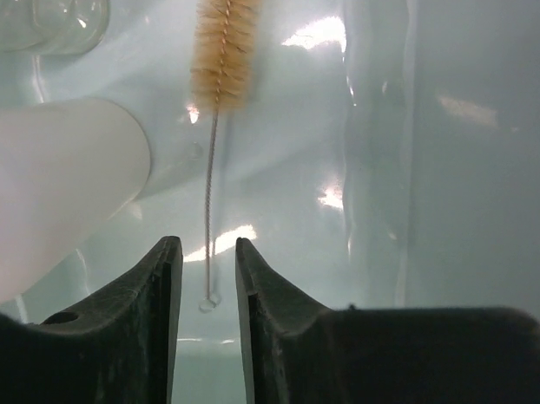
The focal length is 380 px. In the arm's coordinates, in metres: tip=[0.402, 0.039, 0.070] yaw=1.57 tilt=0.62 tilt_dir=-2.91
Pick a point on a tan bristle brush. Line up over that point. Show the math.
Tan bristle brush: pixel (222, 13)
Spot straight below the gripper: (227, 208)
Gap right in the picture ≈ -0.001 m
Gap up in the picture ≈ 0.093 m
Picture right, in the arm's axes = (cos(yaw), sin(yaw)) = (cos(1.57), sin(1.57)) = (0.001, 1.000)
Picture up, in the arm's axes = (-sin(yaw), cos(yaw)) = (-1.000, 0.001)
Move = gap right · picture right + gap up · picture up = -0.001 · (0.001, 1.000) + 0.093 · (-1.000, 0.001) = (-0.093, -0.001) m
Goal = tip + move = (0.402, 0.039) + (-0.093, -0.001) = (0.309, 0.038) m
Distance to move = √((-0.093)² + (-0.001)²) = 0.093 m
Lined up to begin with (within 0.02 m)? 0.093 ≥ 0.02, so no
